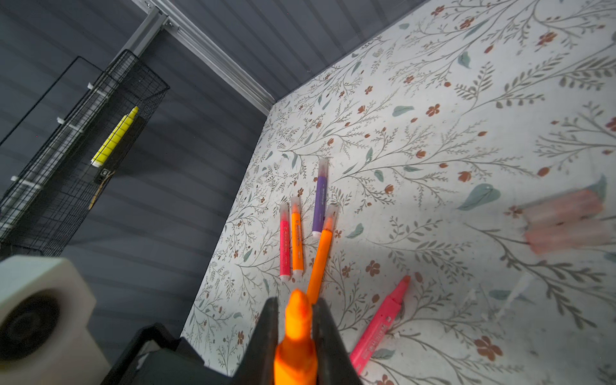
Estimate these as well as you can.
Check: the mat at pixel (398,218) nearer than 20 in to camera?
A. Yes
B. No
A
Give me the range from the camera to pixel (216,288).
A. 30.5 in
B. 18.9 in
B
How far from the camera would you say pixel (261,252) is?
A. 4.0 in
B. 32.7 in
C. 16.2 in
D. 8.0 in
C
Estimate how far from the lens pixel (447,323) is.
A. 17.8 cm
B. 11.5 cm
A
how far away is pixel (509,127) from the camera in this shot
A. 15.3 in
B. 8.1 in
B
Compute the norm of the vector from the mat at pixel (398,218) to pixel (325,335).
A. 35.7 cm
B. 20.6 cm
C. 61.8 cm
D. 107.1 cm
B
